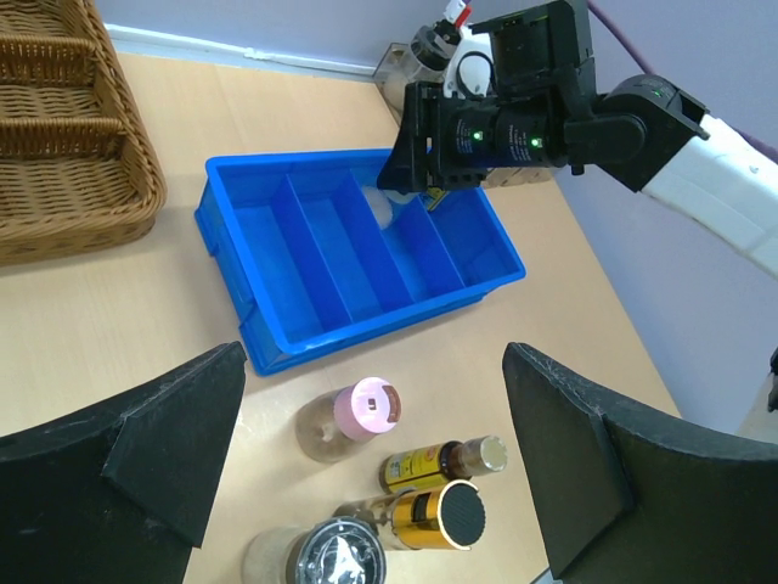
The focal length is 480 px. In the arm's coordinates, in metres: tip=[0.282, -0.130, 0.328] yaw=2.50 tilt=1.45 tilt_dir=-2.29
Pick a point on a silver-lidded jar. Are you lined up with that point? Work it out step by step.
Silver-lidded jar: pixel (336, 554)
Going straight down, the gripper lands at: (196, 492)
Offset right in the image ≈ 0.073 m
Offset up in the image ≈ -0.049 m
Image right, in the arm's axes = (cos(yaw), sin(yaw)) = (cos(2.50), sin(2.50)) = (-0.801, 0.598)
Image up, in the arm's axes = (-sin(yaw), cos(yaw)) = (-0.598, -0.801)
Move = offset right × image right + offset up × image up = 0.073 × (-0.801, 0.598) + (-0.049) × (-0.598, -0.801) = (-0.029, 0.083) m
Target = tip + move = (0.282, -0.130) + (-0.029, 0.083) = (0.253, -0.047) m
Length of the move = √((-0.029)² + 0.083²) = 0.088 m
Lined up (within 0.02 m)? 0.088 ≥ 0.02, so no
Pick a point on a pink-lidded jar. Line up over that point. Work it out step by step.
Pink-lidded jar: pixel (367, 408)
Going straight down, the gripper lands at: (196, 492)
Offset right in the image ≈ 0.103 m
Offset up in the image ≈ 0.057 m
Image right, in the arm's axes = (cos(yaw), sin(yaw)) = (cos(2.50), sin(2.50)) = (-0.801, 0.598)
Image up, in the arm's axes = (-sin(yaw), cos(yaw)) = (-0.598, -0.801)
Move = offset right × image right + offset up × image up = 0.103 × (-0.801, 0.598) + 0.057 × (-0.598, -0.801) = (-0.117, 0.016) m
Target = tip + move = (0.282, -0.130) + (-0.117, 0.016) = (0.165, -0.114) m
Length of the move = √((-0.117)² + 0.016²) = 0.118 m
Already lined up (within 0.02 m)? 0.118 ≥ 0.02, so no
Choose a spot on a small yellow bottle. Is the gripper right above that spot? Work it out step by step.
Small yellow bottle: pixel (444, 462)
Going straight down, the gripper lands at: (196, 492)
Offset right in the image ≈ 0.177 m
Offset up in the image ≈ 0.021 m
Image right, in the arm's axes = (cos(yaw), sin(yaw)) = (cos(2.50), sin(2.50)) = (-0.801, 0.598)
Image up, in the arm's axes = (-sin(yaw), cos(yaw)) = (-0.598, -0.801)
Move = offset right × image right + offset up × image up = 0.177 × (-0.801, 0.598) + 0.021 × (-0.598, -0.801) = (-0.154, 0.089) m
Target = tip + move = (0.282, -0.130) + (-0.154, 0.089) = (0.128, -0.041) m
Length of the move = √((-0.154)² + 0.089²) = 0.178 m
Lined up (within 0.02 m)? 0.178 ≥ 0.02, so no
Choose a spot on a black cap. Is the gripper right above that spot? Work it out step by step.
Black cap: pixel (464, 515)
Going straight down, the gripper lands at: (196, 492)
Offset right in the image ≈ 0.148 m
Offset up in the image ≈ -0.026 m
Image right, in the arm's axes = (cos(yaw), sin(yaw)) = (cos(2.50), sin(2.50)) = (-0.801, 0.598)
Image up, in the arm's axes = (-sin(yaw), cos(yaw)) = (-0.598, -0.801)
Move = offset right × image right + offset up × image up = 0.148 × (-0.801, 0.598) + (-0.026) × (-0.598, -0.801) = (-0.103, 0.109) m
Target = tip + move = (0.282, -0.130) + (-0.103, 0.109) = (0.179, -0.021) m
Length of the move = √((-0.103)² + 0.109²) = 0.150 m
Lined up (within 0.02 m)? 0.150 ≥ 0.02, so no
